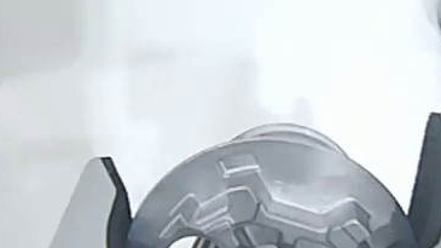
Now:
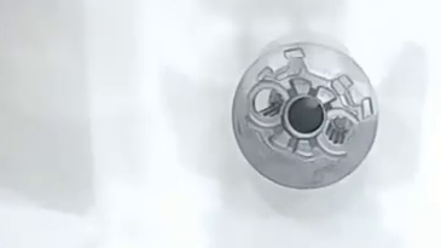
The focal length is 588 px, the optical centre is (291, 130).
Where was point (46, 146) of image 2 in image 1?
[40, 241]
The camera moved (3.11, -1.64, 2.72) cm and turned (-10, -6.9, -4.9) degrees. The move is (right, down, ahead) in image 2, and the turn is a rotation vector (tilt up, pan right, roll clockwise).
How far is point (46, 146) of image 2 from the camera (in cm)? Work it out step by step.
Match in image 1: (40, 241)
Lens distortion: small
Without the rotation = (40, 241) rotated by (10, 6.9, 4.9) degrees = (119, 117)
Shift in x = 119 − 46 = 73 px
Pixels from centre = 119 − 291 = -172 px
Depth = (focal length × move right − pixels from centre × move ahead) ÷ shift = (588 × 3.11 − (-172) × 2.72) ÷ 73 = (1828.68 − (-467.84)) ÷ 73 = 2296.52 ÷ 73 = 31.5 cm
